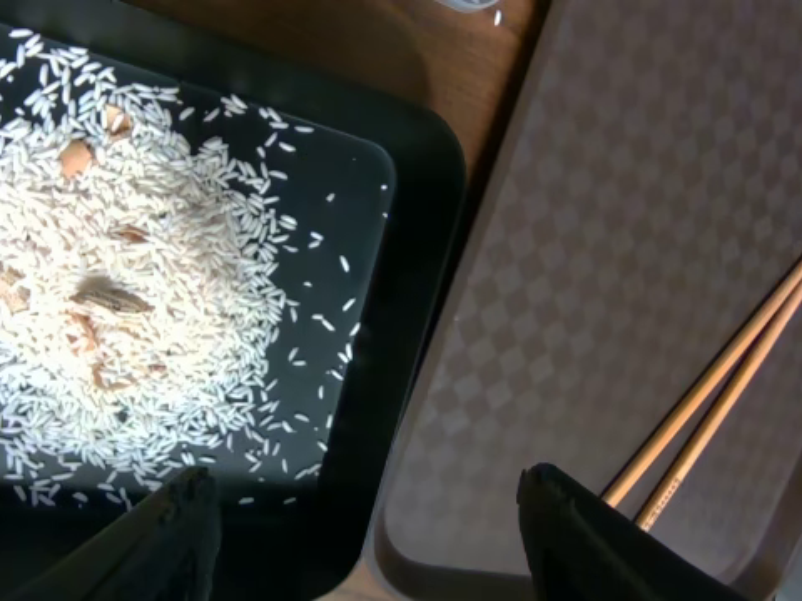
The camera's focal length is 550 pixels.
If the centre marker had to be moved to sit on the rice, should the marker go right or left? Left
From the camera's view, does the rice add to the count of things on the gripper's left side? Yes
